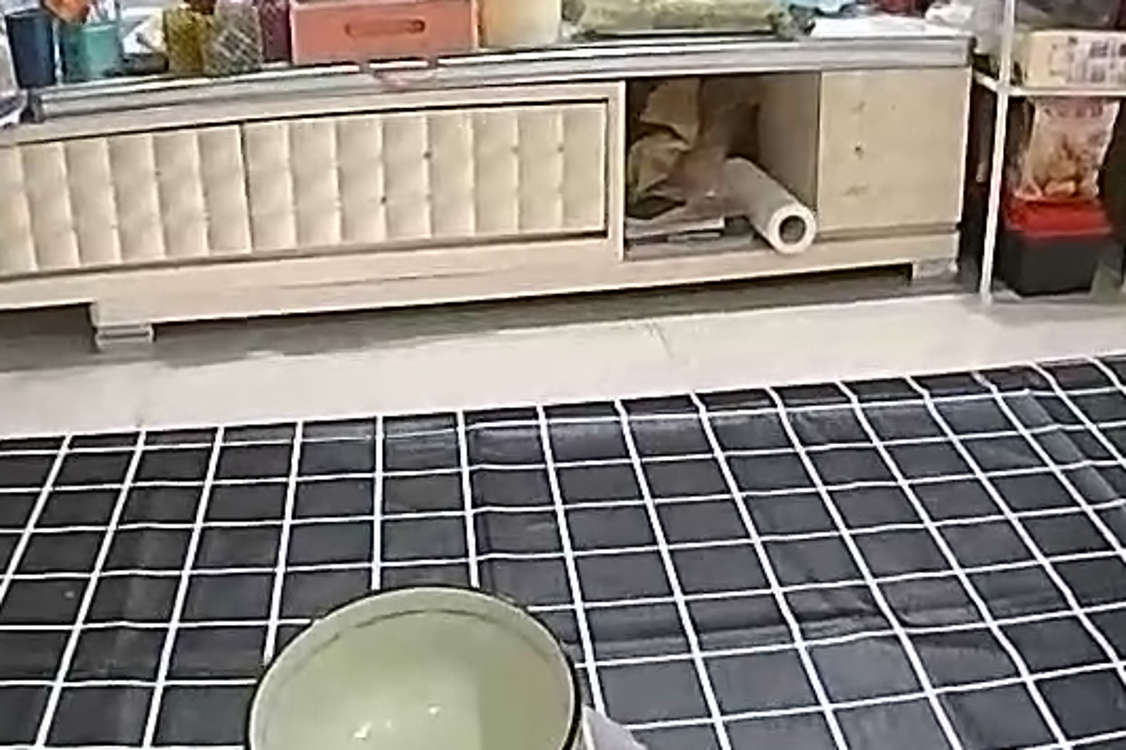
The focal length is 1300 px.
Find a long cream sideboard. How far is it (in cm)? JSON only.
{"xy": [339, 180], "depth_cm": 193.3}
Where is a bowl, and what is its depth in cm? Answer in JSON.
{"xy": [421, 734], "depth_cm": 39.9}
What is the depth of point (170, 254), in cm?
195.2
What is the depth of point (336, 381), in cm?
187.9
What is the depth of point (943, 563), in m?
0.659
